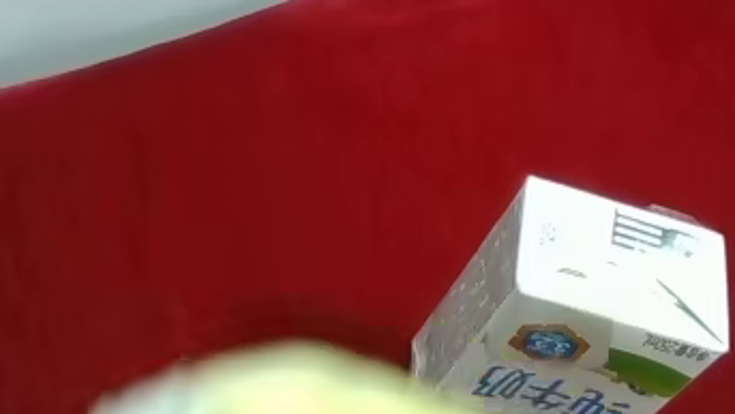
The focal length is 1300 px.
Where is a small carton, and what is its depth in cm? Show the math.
Position in the image: (586, 314)
Opposite edges: (465, 268), (711, 363)
Size in the image = sqrt((711 - 465)^2 + (363 - 268)^2) = 264 px
True size ≈ 7.9 cm
Depth = focal length * true size / size in the image = 1300 * 7.9 / 264 = 38.9 cm
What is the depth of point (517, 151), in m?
0.528
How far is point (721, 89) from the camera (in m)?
0.582
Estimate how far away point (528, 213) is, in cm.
37.6
